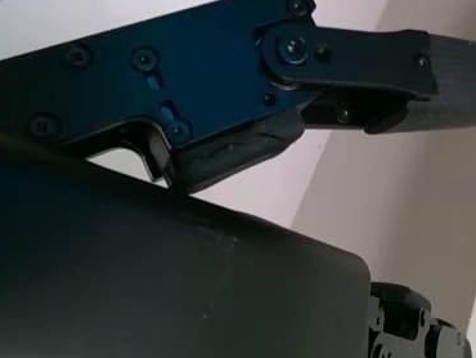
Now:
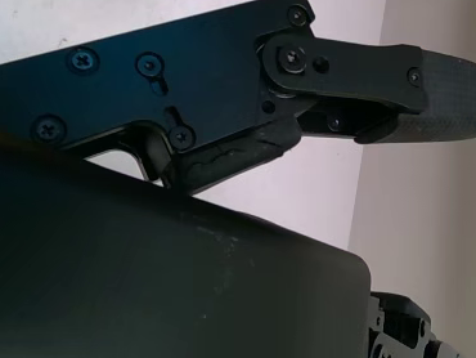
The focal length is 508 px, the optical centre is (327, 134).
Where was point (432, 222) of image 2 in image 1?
[369, 242]
